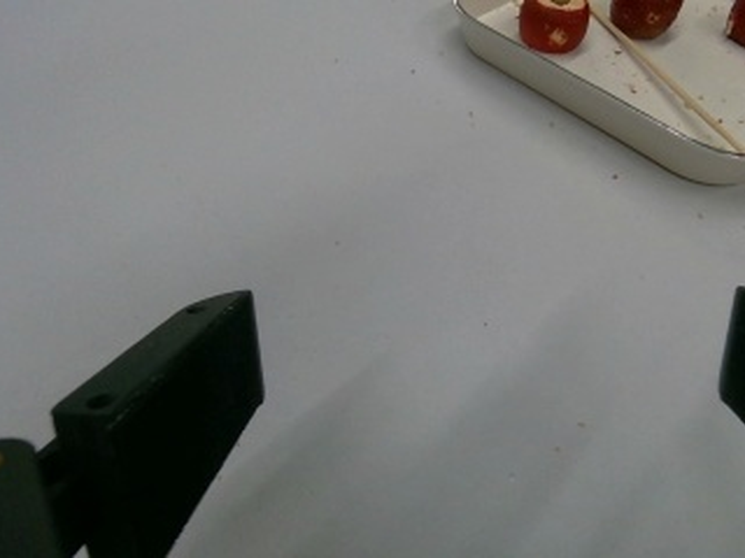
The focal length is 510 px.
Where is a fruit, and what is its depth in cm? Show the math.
Pixel: (552, 24)
Edge pixels: (520, 26), (587, 26)
Span in pixels = 587 - 520 = 67 px
Actual span ≈ 2.8 cm
Depth = focal length × actual span / span in pixels = 510 × 2.8 / 67 = 21.3 cm
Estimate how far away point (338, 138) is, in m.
0.18
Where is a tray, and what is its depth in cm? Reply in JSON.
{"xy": [690, 159], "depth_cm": 16.6}
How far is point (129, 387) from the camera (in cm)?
6.1
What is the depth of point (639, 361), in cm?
13.5
